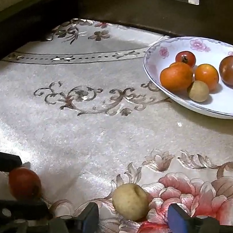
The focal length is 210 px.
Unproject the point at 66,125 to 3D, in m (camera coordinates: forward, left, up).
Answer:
(0.230, 0.055, -0.009)

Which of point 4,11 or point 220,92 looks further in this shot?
point 4,11

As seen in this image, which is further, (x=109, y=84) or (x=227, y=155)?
(x=109, y=84)

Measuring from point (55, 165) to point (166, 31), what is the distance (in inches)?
11.88

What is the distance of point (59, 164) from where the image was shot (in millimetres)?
195

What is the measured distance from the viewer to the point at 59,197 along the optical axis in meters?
0.17

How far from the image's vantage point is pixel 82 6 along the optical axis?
0.42m

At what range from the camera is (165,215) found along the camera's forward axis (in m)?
0.15

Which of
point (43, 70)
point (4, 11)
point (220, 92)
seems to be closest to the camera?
point (220, 92)

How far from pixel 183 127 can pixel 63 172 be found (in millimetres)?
130

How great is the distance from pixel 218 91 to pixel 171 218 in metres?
0.19

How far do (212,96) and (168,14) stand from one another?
185mm

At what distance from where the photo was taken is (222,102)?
9.16 inches

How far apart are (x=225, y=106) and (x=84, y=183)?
17.9 centimetres

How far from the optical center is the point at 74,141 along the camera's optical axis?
213 mm

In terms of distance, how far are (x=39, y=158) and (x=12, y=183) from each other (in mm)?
46

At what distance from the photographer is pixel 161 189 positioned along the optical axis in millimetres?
168

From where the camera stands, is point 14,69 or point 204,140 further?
point 14,69

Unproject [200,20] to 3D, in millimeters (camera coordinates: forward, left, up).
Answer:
(310, -132, 167)

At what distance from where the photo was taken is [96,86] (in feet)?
0.91

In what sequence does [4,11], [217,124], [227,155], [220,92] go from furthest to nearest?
[4,11]
[220,92]
[217,124]
[227,155]

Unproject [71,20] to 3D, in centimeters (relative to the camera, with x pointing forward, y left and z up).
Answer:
(44.8, 10.5, 22.4)

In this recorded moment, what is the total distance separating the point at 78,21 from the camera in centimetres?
43.3
